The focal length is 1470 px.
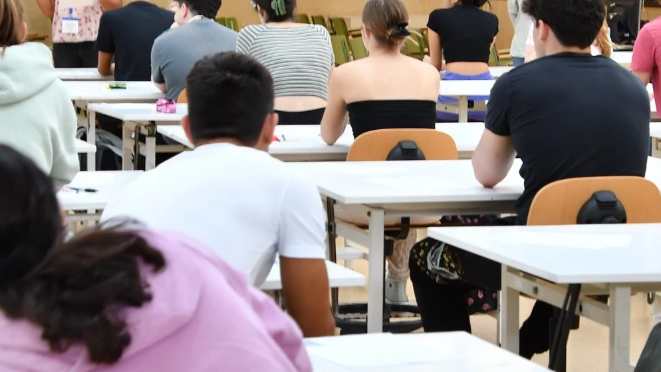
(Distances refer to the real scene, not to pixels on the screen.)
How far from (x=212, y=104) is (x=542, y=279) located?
52.3 inches

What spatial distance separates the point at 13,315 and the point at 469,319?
3999 millimetres

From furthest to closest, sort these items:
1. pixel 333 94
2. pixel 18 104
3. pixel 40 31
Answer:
pixel 40 31
pixel 333 94
pixel 18 104

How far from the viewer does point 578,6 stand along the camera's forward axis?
412cm

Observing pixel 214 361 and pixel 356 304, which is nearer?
pixel 214 361

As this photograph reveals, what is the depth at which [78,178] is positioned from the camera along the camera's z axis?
4.48m

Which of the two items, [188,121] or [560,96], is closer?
[188,121]

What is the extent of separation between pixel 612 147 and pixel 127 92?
3.60 meters

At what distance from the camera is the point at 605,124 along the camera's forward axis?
414cm

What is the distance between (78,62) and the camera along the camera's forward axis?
9213 mm

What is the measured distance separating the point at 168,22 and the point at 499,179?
3.77 metres

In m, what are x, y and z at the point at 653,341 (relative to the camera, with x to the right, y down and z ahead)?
(0.86, 0.41, 3.89)

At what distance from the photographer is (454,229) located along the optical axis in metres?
3.68

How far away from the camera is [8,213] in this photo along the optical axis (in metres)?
1.54

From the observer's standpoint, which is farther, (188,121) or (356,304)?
(356,304)

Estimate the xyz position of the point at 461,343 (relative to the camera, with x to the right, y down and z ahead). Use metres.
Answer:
(0.23, 0.28, 2.63)

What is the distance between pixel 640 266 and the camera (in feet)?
10.7

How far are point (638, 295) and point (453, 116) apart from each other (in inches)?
113

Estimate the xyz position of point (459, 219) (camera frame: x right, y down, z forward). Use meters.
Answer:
(0.42, 0.11, 4.78)

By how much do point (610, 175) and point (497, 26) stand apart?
190 inches

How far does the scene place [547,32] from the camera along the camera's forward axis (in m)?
4.22

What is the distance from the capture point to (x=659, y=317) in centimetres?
578

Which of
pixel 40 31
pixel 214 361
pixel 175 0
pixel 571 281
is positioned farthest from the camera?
pixel 40 31
